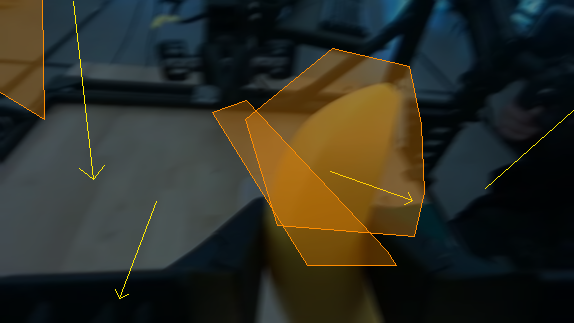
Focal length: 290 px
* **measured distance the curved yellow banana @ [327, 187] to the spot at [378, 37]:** 60 cm
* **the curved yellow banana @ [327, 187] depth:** 7 cm
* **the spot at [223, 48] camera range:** 39 cm
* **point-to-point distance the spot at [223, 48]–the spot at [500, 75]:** 63 cm
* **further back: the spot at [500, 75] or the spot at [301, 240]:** The spot at [500, 75]
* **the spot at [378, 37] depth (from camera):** 58 cm
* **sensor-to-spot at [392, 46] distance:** 62 cm
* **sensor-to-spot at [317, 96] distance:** 71 cm
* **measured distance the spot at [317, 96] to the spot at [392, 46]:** 20 cm
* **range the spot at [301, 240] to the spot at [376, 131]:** 3 cm
